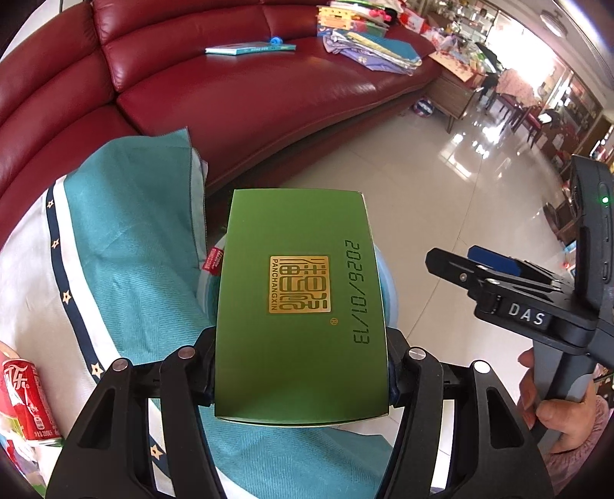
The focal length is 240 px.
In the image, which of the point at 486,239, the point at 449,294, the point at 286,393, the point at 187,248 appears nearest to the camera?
the point at 286,393

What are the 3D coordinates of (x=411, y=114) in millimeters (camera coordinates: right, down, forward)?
(819, -995, 1378)

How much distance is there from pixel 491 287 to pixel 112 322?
0.934ft

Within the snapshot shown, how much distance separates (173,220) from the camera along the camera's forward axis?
1.149 feet

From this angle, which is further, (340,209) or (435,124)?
(435,124)

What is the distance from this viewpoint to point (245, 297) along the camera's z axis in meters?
0.085

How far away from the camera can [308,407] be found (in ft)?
0.221

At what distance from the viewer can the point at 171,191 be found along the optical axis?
13.64 inches

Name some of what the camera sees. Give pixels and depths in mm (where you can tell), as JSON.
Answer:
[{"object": "coca-cola can", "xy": [25, 402]}, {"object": "teal-and-white tablecloth", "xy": [127, 268], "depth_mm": 181}, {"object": "green food box", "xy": [301, 311], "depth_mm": 84}]

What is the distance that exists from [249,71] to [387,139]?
0.887 metres

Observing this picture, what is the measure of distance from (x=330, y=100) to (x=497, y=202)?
4.300 feet

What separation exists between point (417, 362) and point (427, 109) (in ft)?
6.141

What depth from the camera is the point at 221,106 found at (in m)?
0.431

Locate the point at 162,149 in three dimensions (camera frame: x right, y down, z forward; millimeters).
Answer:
(-235, -172, 330)

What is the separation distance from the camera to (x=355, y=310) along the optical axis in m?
0.085

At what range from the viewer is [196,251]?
36.9 cm

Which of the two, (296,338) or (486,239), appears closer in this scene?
(296,338)

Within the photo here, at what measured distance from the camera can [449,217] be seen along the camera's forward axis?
3.086 ft
